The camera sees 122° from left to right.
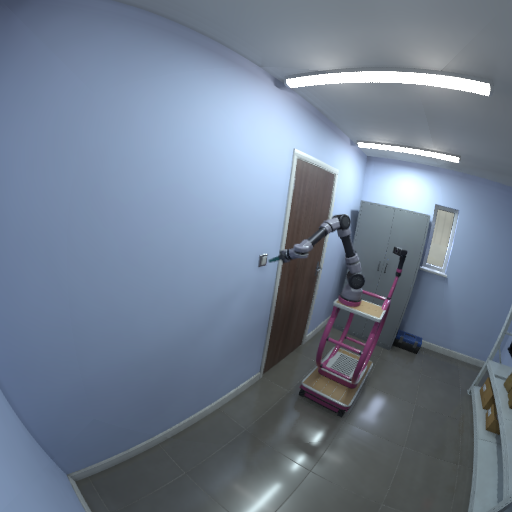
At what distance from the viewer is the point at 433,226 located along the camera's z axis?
8.594ft

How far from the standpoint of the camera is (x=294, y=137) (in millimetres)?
1568

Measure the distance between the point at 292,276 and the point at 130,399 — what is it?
157.0 cm

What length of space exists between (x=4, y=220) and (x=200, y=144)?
0.888m

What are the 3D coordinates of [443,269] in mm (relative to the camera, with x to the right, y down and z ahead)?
(2552, 184, 2584)

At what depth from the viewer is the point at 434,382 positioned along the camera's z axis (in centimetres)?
200.9

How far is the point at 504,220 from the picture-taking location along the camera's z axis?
1.861m

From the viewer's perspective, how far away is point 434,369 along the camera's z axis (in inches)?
88.16

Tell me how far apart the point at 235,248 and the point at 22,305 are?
1137 mm

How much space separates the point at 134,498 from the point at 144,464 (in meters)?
0.283

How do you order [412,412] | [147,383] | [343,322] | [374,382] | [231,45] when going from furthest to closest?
[343,322] → [374,382] → [412,412] → [147,383] → [231,45]

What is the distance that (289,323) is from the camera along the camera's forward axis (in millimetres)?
2305

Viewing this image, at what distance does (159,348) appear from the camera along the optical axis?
114.3 cm

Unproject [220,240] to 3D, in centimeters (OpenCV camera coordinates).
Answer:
(-19.3, -8.4, 130.0)

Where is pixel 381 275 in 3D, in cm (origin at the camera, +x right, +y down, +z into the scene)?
(155.5, 24.2, 270.2)

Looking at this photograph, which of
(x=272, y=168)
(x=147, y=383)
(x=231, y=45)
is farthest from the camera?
(x=272, y=168)

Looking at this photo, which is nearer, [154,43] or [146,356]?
[154,43]

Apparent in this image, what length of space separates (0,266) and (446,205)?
3.912 metres

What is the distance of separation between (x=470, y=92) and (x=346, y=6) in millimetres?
827

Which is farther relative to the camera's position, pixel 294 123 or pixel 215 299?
pixel 294 123

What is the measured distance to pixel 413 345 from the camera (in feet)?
8.532

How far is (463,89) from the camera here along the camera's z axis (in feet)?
2.105

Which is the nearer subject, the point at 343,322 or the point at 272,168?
the point at 272,168
